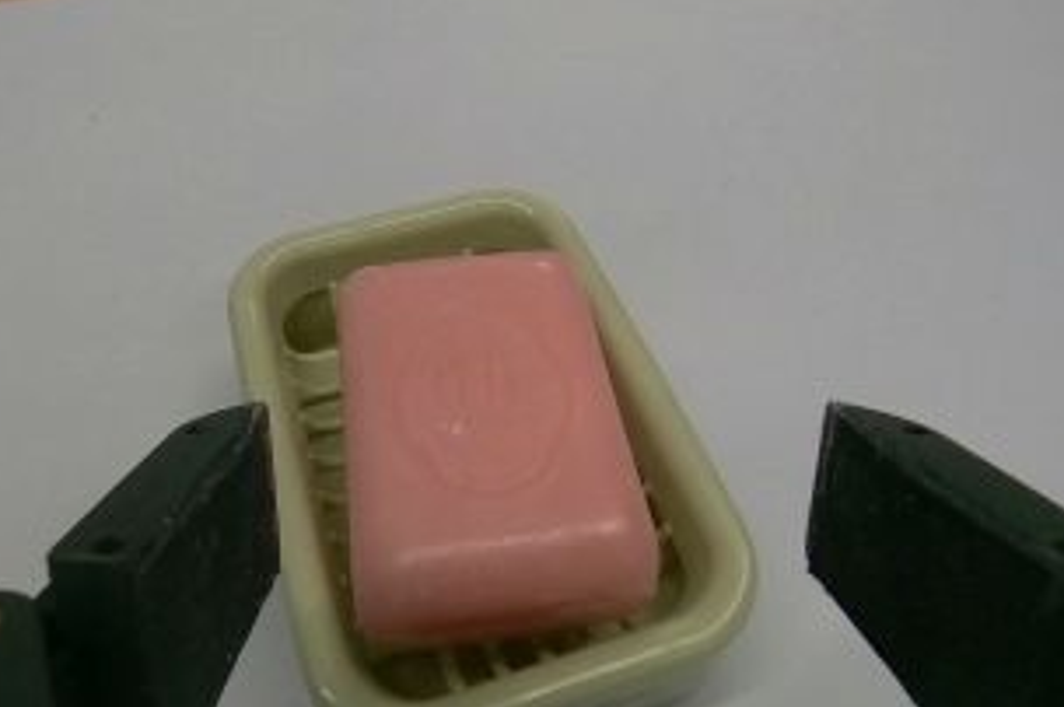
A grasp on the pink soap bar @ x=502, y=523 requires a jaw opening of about 51 mm.
